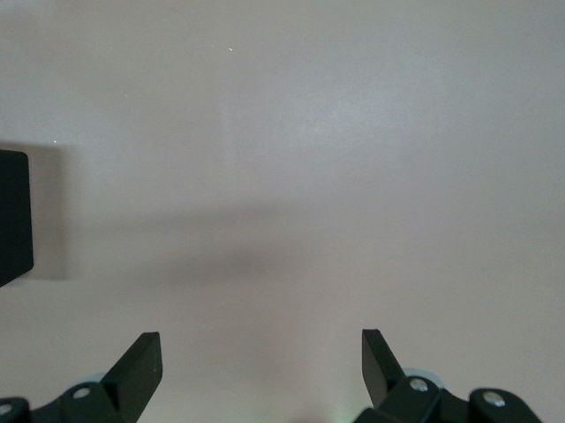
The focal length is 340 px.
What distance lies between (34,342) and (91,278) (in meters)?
0.187

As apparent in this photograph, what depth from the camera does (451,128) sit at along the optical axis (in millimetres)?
589

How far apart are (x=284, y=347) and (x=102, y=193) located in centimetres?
45.2

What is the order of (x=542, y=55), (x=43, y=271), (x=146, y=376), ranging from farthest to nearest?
(x=43, y=271)
(x=542, y=55)
(x=146, y=376)

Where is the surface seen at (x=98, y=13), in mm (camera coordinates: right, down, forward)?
(-315, -338, 572)

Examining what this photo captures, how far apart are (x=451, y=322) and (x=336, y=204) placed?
1.051ft

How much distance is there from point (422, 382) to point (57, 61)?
0.723 metres

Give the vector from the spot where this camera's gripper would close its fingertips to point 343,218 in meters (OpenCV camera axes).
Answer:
(0.118, -0.050, 0.457)

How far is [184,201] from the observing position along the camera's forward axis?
0.623 m

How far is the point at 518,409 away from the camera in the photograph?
0.092m

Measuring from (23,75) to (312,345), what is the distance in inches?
28.35

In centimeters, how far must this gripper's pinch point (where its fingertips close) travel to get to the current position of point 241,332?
53.6

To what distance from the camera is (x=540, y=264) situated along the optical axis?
0.626 meters

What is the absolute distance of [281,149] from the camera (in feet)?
1.980

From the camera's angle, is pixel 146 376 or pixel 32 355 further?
pixel 32 355

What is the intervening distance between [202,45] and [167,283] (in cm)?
43.5

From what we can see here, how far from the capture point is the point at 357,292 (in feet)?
2.113

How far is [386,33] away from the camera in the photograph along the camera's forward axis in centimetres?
56.7

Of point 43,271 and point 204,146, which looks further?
point 43,271

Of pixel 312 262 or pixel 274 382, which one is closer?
pixel 312 262

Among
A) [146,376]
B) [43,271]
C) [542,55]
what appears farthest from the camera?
[43,271]

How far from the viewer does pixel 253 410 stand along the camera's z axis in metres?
0.694

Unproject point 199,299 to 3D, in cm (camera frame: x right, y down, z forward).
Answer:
(-16.3, 16.6, 65.5)

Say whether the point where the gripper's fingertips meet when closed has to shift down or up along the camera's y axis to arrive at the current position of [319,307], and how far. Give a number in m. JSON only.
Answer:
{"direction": "down", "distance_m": 0.120}

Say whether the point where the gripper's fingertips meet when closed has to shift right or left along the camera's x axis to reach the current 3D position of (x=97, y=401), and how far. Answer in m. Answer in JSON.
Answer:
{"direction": "left", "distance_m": 0.045}

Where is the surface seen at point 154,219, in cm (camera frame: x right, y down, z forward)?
(-24.2, 1.3, 63.1)

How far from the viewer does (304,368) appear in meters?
0.675
